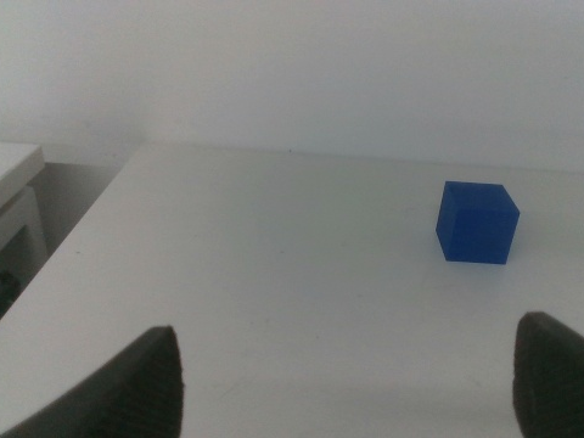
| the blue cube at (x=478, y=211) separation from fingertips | 338 mm. |
